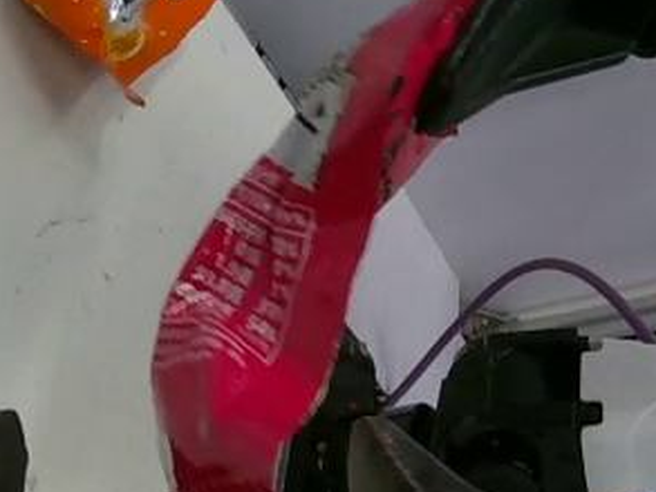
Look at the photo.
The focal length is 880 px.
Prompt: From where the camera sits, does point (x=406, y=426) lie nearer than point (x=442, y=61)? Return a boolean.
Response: false

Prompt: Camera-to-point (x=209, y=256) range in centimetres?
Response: 12.2 cm

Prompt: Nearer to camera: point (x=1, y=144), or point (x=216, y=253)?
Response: point (x=216, y=253)

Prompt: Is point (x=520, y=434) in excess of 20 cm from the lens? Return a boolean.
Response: true

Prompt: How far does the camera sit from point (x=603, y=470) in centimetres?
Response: 40.7 cm

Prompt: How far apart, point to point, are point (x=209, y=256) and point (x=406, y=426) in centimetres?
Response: 35.7 cm

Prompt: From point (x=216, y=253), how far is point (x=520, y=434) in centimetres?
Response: 31.3 cm

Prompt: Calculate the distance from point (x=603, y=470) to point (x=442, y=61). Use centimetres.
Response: 30.4 cm

